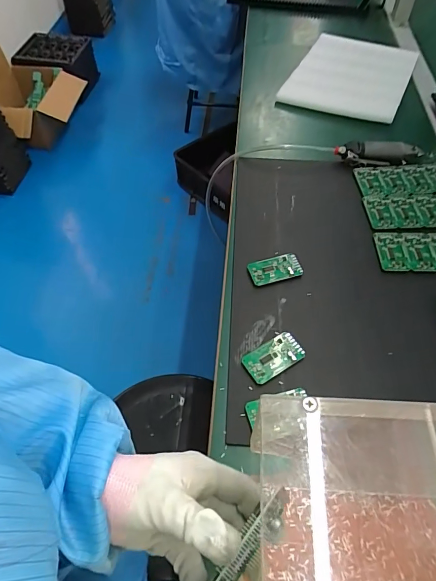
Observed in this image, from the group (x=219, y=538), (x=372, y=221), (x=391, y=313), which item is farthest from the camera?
(x=372, y=221)

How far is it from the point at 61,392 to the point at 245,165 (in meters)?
0.57

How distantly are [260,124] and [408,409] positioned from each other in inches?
32.49

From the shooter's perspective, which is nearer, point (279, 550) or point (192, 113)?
point (279, 550)

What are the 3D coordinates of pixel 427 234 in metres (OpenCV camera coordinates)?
(0.334, -0.089, 0.610)

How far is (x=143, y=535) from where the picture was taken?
0.26 meters

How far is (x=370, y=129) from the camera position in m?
0.81

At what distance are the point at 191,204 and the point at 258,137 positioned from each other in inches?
38.52

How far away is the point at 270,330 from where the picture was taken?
51.2cm

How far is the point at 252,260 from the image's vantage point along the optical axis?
57.9 cm

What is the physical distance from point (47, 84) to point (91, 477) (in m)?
2.35

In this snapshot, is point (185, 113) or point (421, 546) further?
point (185, 113)

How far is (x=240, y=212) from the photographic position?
638 mm

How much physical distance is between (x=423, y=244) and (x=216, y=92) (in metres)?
1.79

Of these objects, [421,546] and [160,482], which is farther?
[421,546]

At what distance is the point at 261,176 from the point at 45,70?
190.0 cm

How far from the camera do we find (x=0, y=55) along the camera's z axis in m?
2.01

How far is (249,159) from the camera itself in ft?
2.41

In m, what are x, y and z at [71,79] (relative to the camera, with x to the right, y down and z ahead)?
(-0.784, -1.129, 2.051)

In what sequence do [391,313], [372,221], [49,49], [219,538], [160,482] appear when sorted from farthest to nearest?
[49,49] → [372,221] → [391,313] → [160,482] → [219,538]

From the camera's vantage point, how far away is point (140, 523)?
0.765 feet

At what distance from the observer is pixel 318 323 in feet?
1.72

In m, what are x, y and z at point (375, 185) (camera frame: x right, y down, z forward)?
(0.283, -0.189, 0.687)
